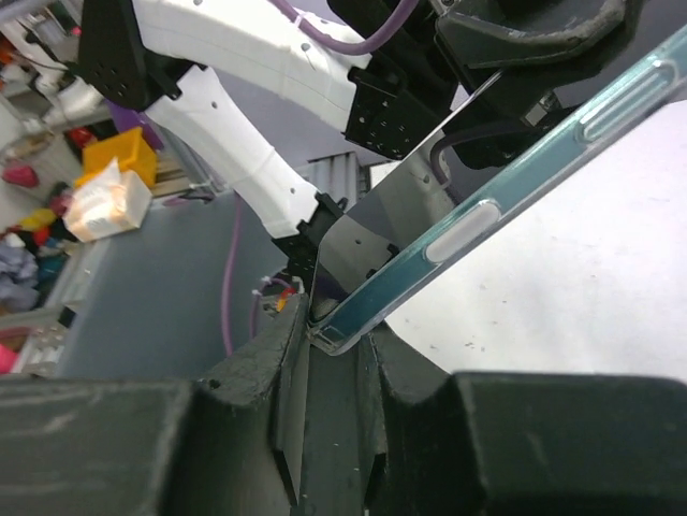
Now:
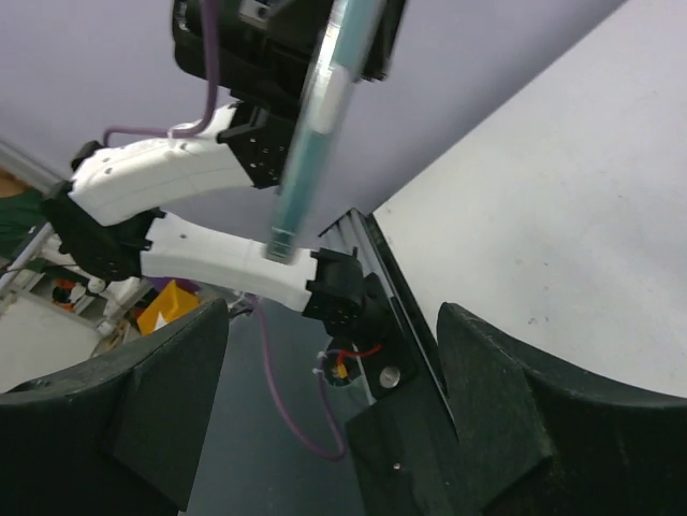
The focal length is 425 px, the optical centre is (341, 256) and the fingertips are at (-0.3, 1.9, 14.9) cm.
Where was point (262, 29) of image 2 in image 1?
[437, 14]
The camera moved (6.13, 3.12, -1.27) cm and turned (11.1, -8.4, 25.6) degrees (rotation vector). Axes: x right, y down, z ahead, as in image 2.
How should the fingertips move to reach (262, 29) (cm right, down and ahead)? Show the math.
Same point in image 1: (437, 14)
Lens distortion: small
Without the rotation = (437, 14) rotated by (-11.1, 8.4, -25.6) degrees = (400, 78)
Parallax in x = 400 - 262 = 138 px
Pixels from centre = 400 - 341 = 59 px
Depth = (focal length * move right - pixels from centre * move ahead) / parallax = (425 * 6.13 - 59 * (-1.27)) / 138 = (2605.25 - (-74.93)) / 138 = 2680.18 / 138 = 19.4 cm
Right of the camera = (x - centre x) * depth / focal length = (262 - 341) * 19.4 / 425 = -3.6 cm
Down from the camera = (y - centre y) * depth / focal length = (29 - 256) * 19.4 / 425 = -10.4 cm
Offset = (right, down, depth) - fingertips = (-3.6, -10.4, 19.4) - (-0.3, 1.9, 14.9) = (-3.3, -12.3, 4.5) cm
Between the fingers? no
